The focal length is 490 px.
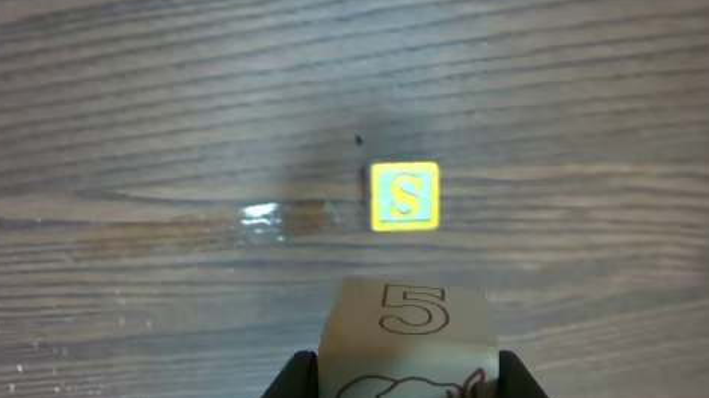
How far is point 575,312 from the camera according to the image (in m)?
0.261

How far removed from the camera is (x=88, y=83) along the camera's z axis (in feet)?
0.766

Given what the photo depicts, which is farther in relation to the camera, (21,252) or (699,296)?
(699,296)

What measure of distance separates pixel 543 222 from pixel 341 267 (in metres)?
0.109

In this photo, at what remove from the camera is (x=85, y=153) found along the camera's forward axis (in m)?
0.238

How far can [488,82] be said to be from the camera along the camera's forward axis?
0.242m

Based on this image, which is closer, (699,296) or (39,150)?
(39,150)

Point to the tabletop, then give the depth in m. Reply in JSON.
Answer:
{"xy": [88, 88], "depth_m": 0.234}

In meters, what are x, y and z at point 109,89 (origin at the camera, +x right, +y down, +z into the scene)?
(-0.112, -0.050, 0.234)

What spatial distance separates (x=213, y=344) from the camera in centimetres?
25.4

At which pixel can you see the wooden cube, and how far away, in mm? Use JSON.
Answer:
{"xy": [406, 374], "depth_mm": 83}

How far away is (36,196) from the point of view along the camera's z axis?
239 millimetres

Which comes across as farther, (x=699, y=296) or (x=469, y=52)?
(x=699, y=296)

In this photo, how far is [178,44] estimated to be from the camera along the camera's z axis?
23.3 cm

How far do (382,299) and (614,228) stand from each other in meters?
0.207

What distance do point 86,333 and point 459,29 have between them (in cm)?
23.7

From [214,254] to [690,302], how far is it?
26.3cm

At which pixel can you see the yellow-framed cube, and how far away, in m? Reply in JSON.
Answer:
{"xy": [403, 196], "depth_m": 0.218}

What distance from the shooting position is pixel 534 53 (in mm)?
241

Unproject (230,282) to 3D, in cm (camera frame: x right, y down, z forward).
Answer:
(-6.2, 4.2, 25.0)
